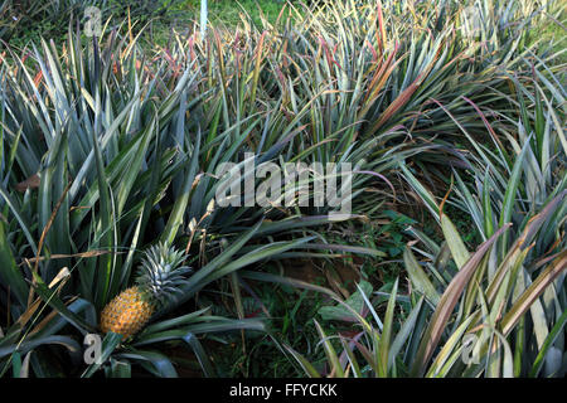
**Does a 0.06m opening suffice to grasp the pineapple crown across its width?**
No

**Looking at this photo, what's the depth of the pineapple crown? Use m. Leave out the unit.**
2.15

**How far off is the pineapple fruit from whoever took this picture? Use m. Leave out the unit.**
2.15

